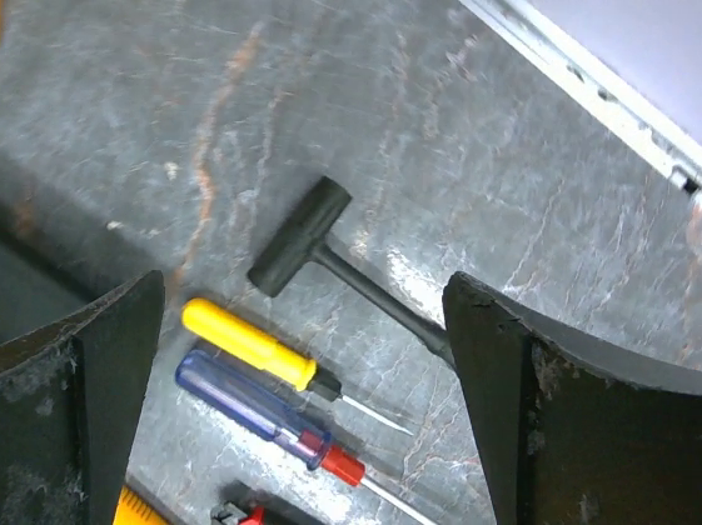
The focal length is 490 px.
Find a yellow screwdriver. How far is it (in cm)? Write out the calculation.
Position in the image: (255, 344)
Edges: (183, 307), (410, 432)
Size in pixels = sqrt((410 - 183)^2 + (432 - 307)^2) = 259 px
Real size: about 15.1 cm
Distance from the camera = focal length * real size / size in pixels = 490 * 15.1 / 259 = 28.6 cm
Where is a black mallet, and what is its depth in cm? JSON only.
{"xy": [300, 239], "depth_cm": 26.4}
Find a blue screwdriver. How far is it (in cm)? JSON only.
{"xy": [250, 400], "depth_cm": 27.6}
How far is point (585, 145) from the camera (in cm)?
28.1
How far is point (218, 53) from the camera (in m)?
0.29
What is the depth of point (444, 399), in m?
0.29
